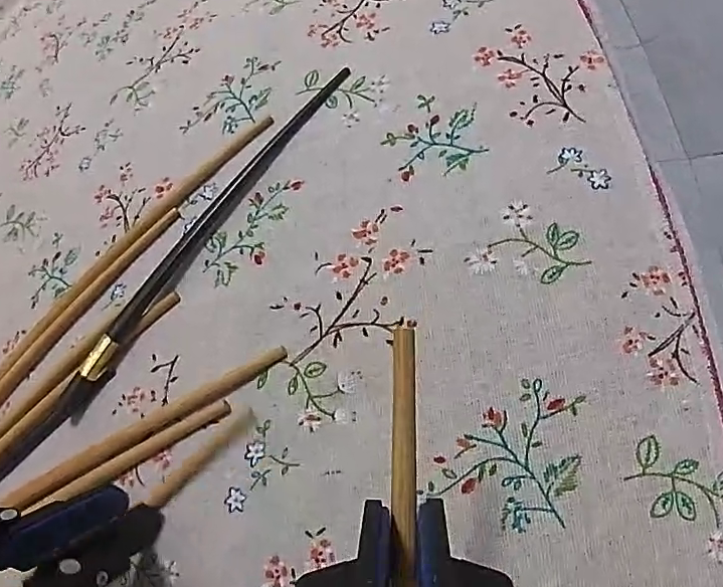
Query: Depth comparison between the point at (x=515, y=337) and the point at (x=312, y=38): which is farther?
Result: The point at (x=312, y=38)
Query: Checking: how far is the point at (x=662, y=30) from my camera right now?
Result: Approximately 60 cm
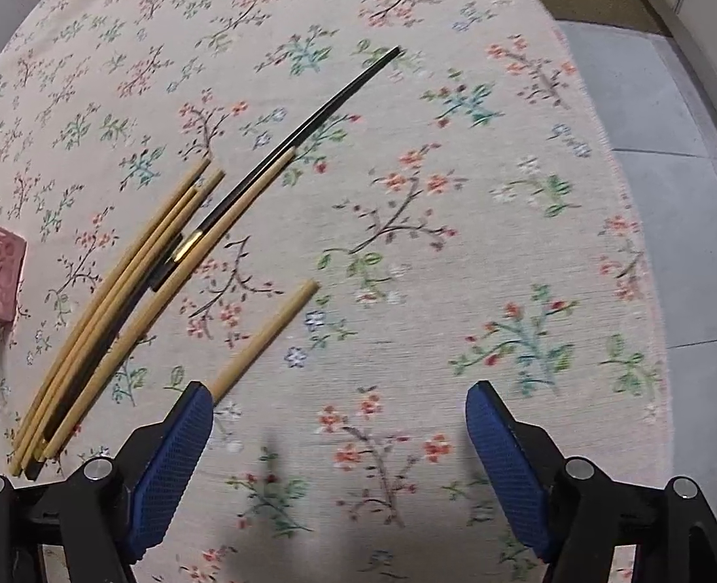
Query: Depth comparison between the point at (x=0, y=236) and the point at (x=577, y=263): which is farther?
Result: The point at (x=0, y=236)
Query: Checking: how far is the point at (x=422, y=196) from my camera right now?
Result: Approximately 18 cm
